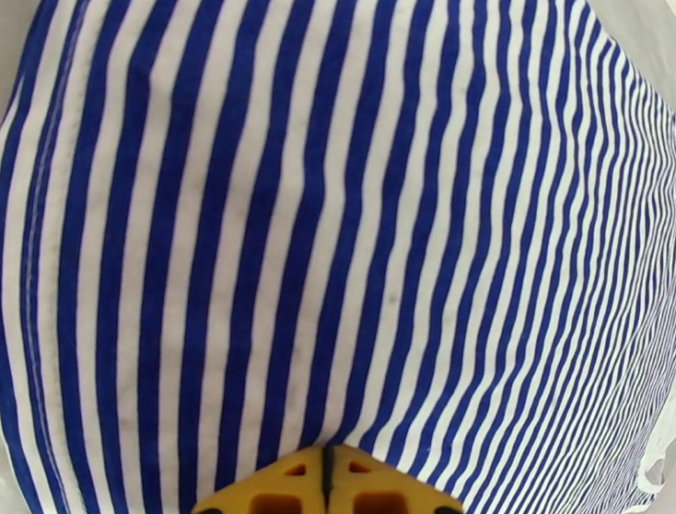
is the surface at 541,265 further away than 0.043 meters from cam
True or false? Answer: True.
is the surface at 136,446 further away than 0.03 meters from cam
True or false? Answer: True.
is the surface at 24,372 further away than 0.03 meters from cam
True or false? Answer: True.
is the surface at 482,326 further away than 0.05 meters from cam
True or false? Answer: True.
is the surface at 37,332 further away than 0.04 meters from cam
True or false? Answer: True.
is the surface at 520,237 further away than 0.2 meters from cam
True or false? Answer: False.
